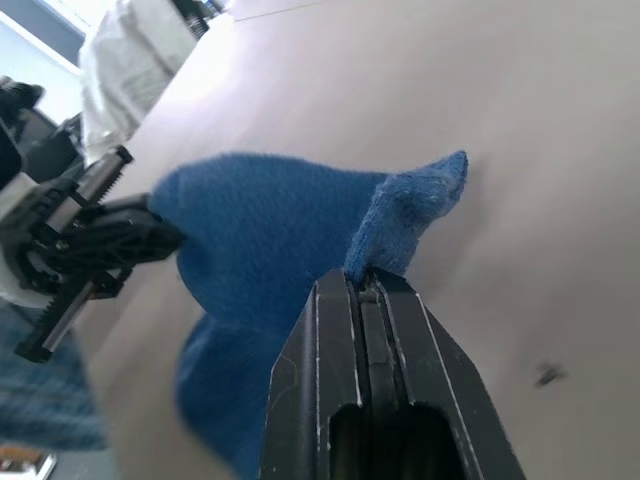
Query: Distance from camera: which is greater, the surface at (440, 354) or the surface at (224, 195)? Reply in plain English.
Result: The surface at (224, 195) lies farther out.
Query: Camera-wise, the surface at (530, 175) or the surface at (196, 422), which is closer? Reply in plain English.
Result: The closer one is the surface at (530, 175).
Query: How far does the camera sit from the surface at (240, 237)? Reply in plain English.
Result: The camera is 15.2 cm from the surface at (240, 237).
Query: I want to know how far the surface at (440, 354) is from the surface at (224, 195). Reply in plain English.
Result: Around 10.7 cm.
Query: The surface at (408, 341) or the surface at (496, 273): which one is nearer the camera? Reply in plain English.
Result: The surface at (408, 341) is the nearer one.
